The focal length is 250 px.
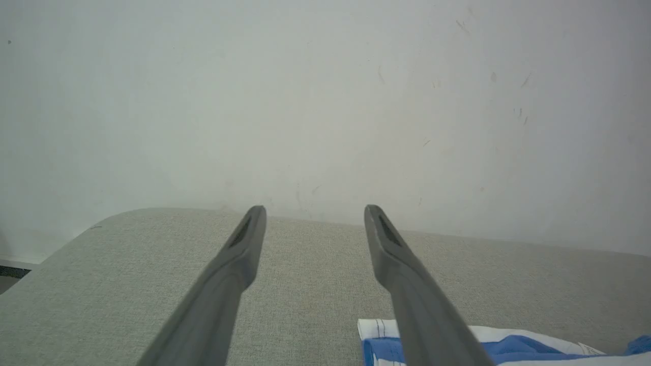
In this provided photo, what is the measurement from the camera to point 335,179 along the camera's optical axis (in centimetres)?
51.4

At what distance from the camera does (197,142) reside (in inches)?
18.76

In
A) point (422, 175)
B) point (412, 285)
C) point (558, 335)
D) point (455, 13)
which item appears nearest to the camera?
point (412, 285)

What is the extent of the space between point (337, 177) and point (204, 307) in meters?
0.455

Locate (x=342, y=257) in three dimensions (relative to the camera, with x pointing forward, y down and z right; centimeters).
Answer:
(31.2, 9.8, 2.4)

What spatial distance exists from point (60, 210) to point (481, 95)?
91.8 cm

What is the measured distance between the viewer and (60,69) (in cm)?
41.2

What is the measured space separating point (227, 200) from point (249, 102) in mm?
215

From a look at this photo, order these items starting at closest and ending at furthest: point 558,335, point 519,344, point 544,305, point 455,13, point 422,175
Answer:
point 519,344 < point 558,335 < point 544,305 < point 455,13 < point 422,175

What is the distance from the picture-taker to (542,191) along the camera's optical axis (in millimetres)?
532

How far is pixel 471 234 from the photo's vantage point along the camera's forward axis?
1.897ft

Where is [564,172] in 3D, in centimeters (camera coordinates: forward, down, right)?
(51.2, -1.5, 52.0)

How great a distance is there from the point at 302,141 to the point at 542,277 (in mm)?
421

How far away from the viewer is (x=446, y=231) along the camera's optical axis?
0.573 meters

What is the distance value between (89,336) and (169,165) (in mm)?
362

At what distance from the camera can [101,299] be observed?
0.223 meters

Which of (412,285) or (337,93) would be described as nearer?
(412,285)

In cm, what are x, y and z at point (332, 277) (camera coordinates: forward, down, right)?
(27.2, 10.8, 1.1)

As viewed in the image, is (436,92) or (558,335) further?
(436,92)

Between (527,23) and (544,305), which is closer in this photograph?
(544,305)

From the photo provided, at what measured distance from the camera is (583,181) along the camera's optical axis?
52.2 centimetres

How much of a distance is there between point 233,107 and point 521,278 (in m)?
0.511

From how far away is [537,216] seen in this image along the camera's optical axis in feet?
1.842
